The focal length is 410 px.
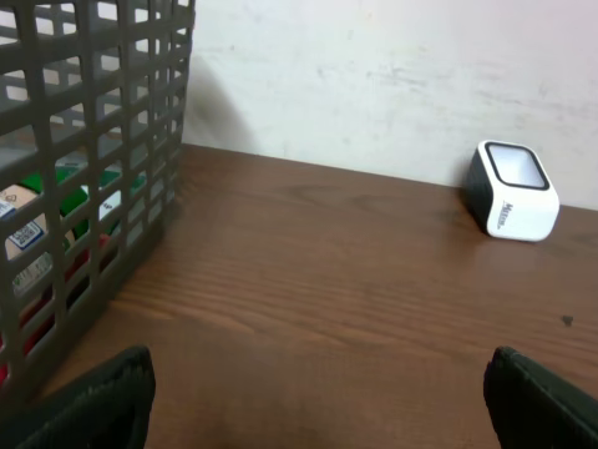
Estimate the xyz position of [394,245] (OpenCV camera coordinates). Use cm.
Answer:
(10.7, 2.3, 45.0)

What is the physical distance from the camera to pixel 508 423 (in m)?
0.083

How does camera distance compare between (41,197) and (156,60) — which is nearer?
(41,197)

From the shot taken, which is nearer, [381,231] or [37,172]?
[37,172]

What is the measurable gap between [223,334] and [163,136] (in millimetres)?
183

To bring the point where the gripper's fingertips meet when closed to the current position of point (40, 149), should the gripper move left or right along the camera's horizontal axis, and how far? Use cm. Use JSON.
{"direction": "left", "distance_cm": 12.3}

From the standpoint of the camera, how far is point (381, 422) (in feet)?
0.871

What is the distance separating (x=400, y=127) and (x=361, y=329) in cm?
34.5

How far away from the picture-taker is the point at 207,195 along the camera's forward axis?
0.492 metres

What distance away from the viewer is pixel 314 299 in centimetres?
35.9

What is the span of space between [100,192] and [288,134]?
0.368 m

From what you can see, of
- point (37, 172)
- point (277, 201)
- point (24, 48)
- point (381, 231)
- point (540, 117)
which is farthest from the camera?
point (540, 117)

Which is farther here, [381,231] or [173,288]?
[381,231]

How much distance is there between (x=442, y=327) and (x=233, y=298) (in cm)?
18.3

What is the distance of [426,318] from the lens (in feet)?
1.164

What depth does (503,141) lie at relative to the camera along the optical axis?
1.756 feet

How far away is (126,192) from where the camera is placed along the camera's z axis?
0.320 meters

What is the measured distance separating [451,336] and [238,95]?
1.404ft

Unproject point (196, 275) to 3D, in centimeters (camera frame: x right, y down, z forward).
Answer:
(-9.2, 4.5, 36.8)

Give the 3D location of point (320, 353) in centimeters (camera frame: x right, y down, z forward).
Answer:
(1.7, 9.8, 30.8)

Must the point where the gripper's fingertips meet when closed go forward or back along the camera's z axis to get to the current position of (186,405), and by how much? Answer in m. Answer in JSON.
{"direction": "forward", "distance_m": 0.165}

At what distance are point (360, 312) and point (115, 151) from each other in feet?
0.756

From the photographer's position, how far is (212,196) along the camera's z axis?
1.609ft

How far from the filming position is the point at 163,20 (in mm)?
300

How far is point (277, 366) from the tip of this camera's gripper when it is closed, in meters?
0.212

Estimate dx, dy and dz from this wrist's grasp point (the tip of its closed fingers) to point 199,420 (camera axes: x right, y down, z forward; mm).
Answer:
(-65, 88, 158)

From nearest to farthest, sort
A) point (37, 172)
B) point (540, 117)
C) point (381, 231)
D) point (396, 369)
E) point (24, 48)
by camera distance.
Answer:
point (24, 48) < point (37, 172) < point (396, 369) < point (381, 231) < point (540, 117)
